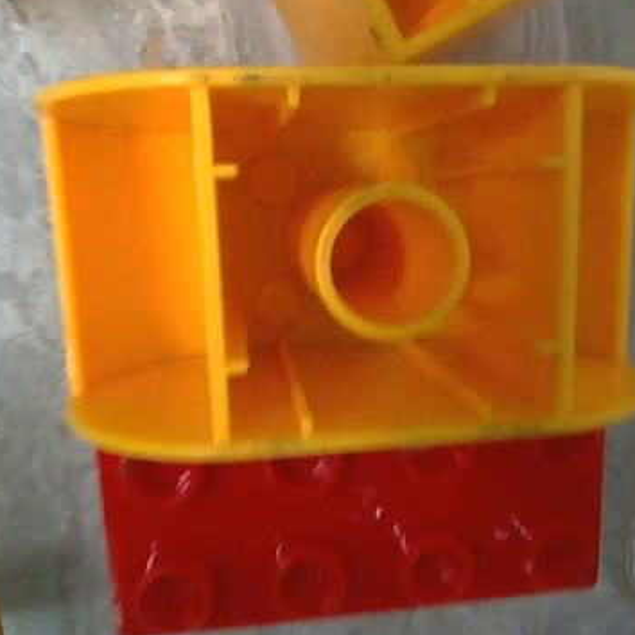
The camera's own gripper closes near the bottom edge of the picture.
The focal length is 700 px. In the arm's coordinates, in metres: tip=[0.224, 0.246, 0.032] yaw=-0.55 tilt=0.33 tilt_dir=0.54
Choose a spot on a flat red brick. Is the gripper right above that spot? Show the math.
Flat red brick: pixel (352, 551)
Spot straight below the gripper: (344, 604)
Gap right in the picture: about 0.000 m
Gap up in the picture: about 0.011 m
Picture right, in the arm's axes = (cos(yaw), sin(yaw)) = (cos(-0.55), sin(-0.55)) = (0.853, -0.523)
Picture up, in the arm's axes = (-sin(yaw), cos(yaw)) = (0.523, 0.853)
Move = gap right * picture right + gap up * picture up = 0.000 * (0.853, -0.523) + 0.011 * (0.523, 0.853) = (0.006, 0.009) m
Goal = tip + move = (0.224, 0.246) + (0.006, 0.009) = (0.230, 0.255) m
Length of the move = sqrt(0.006^2 + 0.009^2) = 0.011 m
Lined up (within 0.02 m)? 0.011 < 0.02, so yes
